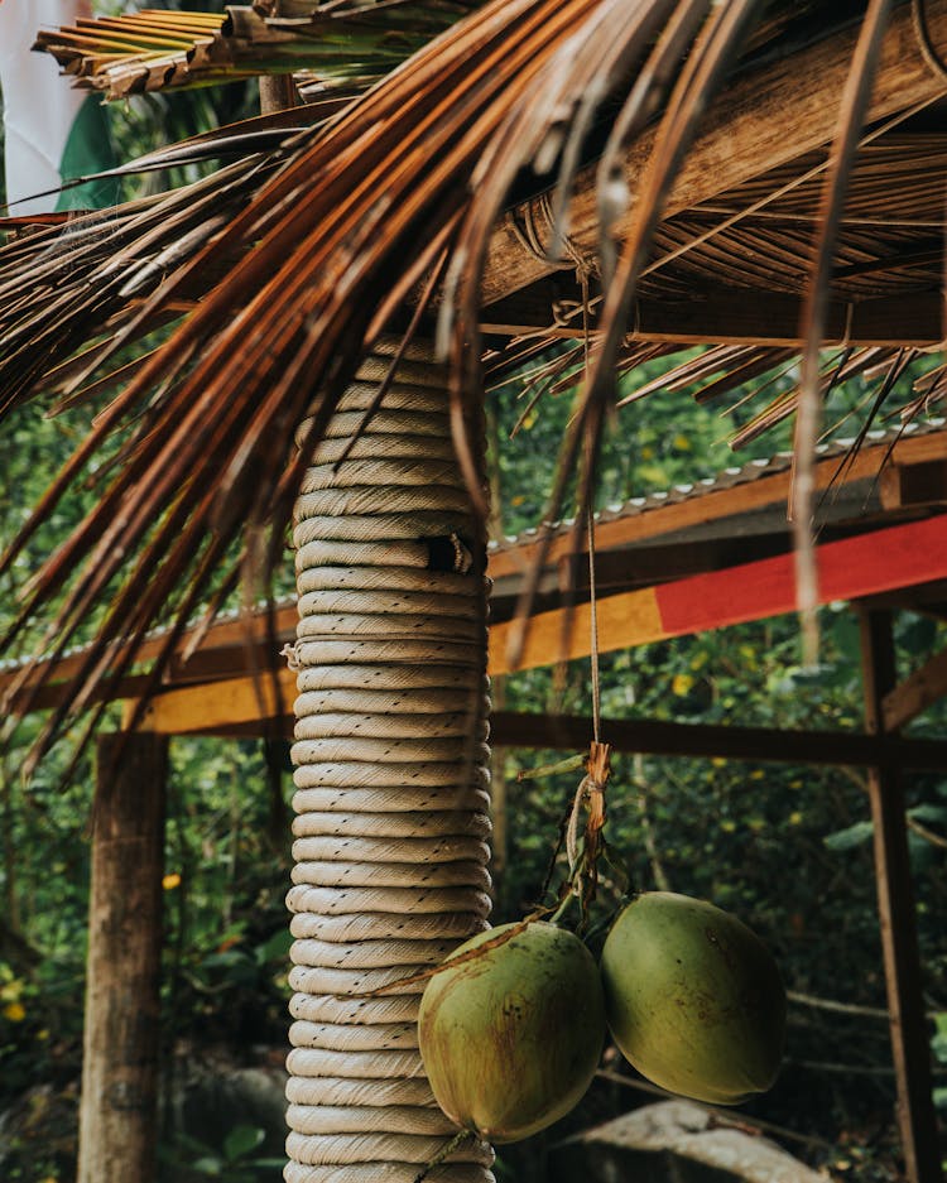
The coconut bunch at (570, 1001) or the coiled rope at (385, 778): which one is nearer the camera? The coconut bunch, it seems.
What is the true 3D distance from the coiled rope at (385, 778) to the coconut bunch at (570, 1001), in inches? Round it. About 20 inches apart.
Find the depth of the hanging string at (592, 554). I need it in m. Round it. Around 2.73 metres.
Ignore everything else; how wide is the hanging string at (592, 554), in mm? About 4 millimetres.
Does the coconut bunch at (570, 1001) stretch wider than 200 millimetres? yes
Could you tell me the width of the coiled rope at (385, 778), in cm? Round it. Just about 24 centimetres.
